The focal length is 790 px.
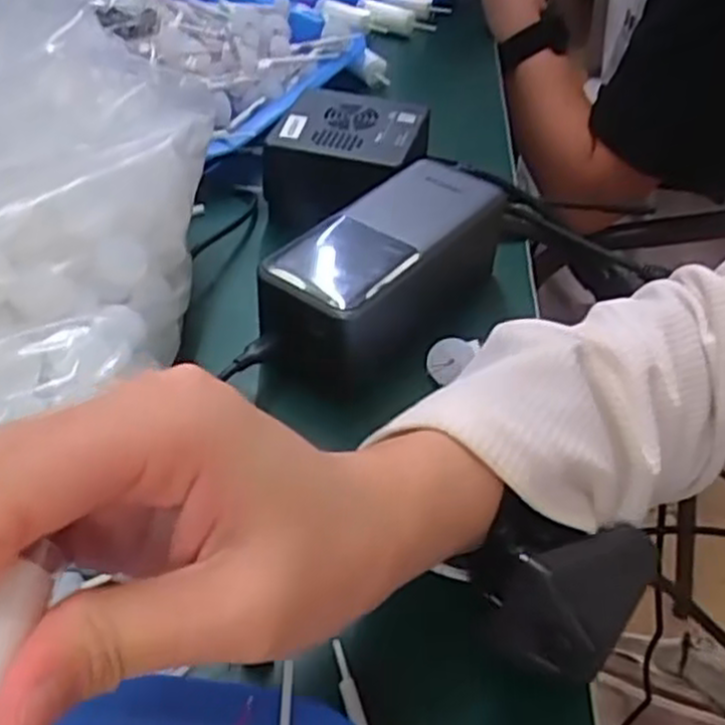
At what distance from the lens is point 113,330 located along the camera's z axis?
0.292 meters

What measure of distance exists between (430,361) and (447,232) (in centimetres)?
5.9

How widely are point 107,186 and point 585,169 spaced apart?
43.9 centimetres

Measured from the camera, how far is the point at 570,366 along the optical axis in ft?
0.843

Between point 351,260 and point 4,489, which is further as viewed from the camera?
point 351,260

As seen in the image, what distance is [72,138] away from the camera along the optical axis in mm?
323

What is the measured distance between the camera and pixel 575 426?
0.247m

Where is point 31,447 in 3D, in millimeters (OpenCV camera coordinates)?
(-64, 16, 150)

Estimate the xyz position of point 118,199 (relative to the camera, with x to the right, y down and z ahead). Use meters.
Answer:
(-0.099, -0.066, 0.316)

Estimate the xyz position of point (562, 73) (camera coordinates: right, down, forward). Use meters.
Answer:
(0.161, -0.232, 0.646)

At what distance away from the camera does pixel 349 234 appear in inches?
13.70

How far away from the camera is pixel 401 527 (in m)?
0.200

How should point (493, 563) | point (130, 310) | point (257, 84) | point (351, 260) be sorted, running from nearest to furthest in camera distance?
point (493, 563)
point (130, 310)
point (351, 260)
point (257, 84)

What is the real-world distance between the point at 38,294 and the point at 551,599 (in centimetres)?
20.1

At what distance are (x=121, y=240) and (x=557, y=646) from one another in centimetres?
21.6

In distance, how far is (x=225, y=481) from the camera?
0.544ft

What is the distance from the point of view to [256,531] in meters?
0.167

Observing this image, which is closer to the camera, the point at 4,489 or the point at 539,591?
the point at 4,489

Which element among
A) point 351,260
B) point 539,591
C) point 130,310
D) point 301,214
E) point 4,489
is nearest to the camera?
point 4,489

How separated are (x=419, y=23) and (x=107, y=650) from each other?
24.26 inches

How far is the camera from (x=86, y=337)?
0.277 m

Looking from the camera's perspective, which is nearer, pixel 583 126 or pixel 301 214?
pixel 301 214

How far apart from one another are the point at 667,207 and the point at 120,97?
1.601ft
